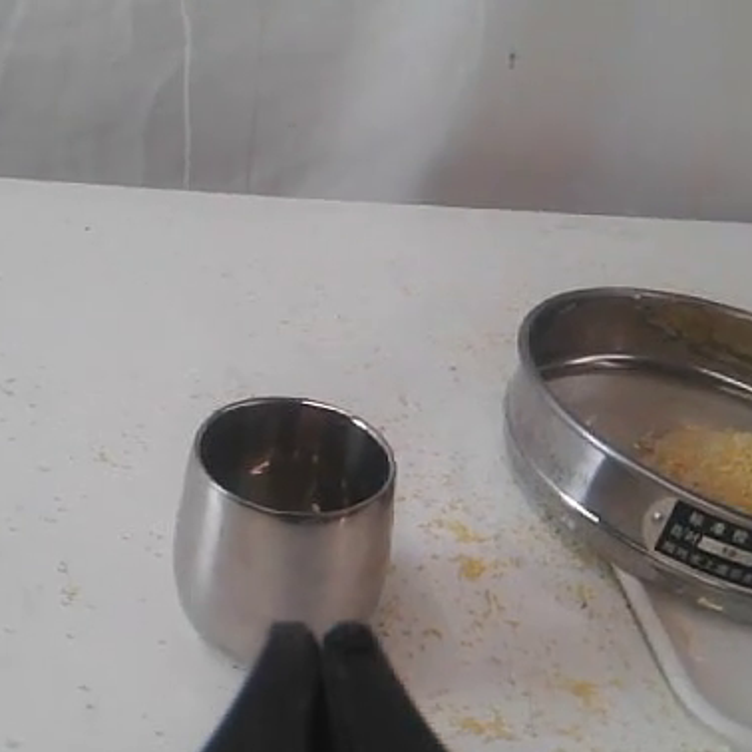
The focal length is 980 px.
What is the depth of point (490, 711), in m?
0.327
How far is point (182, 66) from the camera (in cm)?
72.8
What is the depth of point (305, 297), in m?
0.582
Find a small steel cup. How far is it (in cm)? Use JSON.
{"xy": [283, 522], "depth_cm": 28.7}
